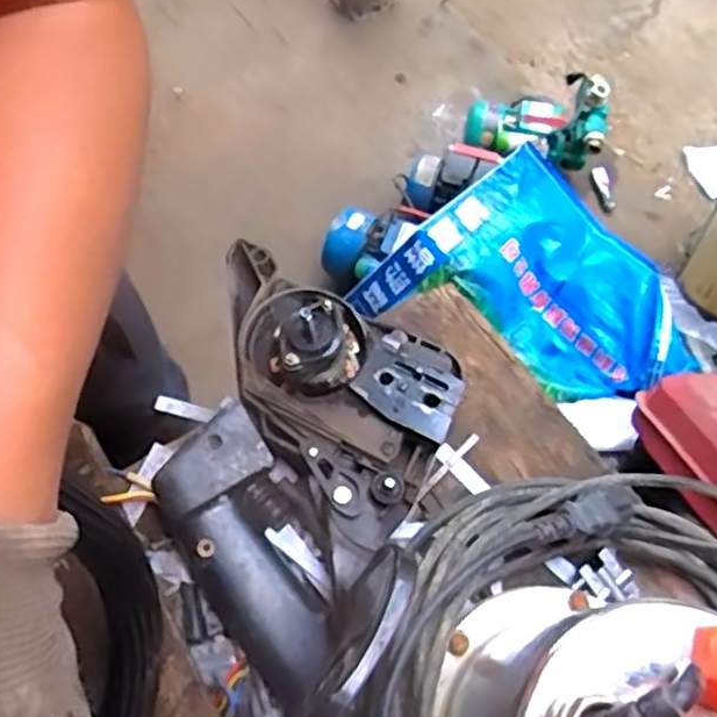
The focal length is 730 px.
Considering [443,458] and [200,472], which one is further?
[443,458]

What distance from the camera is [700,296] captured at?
1.28 m

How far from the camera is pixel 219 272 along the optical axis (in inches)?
61.49

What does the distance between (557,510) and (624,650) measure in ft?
0.56

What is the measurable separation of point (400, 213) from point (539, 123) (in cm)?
34.9

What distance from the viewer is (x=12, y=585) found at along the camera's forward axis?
20.6 centimetres

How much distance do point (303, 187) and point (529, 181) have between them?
563 millimetres

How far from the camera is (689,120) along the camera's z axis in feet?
5.79

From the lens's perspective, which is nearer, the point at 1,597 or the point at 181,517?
the point at 1,597

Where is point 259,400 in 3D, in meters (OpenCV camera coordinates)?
(-0.060, 0.024, 0.452)

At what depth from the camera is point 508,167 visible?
1246 mm

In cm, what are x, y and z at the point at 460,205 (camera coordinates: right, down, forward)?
(17.4, -26.1, 121.9)

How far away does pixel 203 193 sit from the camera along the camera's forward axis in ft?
5.30

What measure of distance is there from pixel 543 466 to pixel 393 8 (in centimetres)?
164.6

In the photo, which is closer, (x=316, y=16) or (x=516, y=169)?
(x=516, y=169)

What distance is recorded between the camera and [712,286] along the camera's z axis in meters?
1.24

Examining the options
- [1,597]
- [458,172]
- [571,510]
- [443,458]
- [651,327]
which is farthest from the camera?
[458,172]

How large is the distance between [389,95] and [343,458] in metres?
1.42

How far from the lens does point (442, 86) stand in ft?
5.41

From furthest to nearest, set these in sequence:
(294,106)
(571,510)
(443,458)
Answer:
1. (294,106)
2. (443,458)
3. (571,510)

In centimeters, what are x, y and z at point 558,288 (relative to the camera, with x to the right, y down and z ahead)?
(34.0, -12.0, 122.9)

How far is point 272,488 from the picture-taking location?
455mm

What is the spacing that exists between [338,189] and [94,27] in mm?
1318
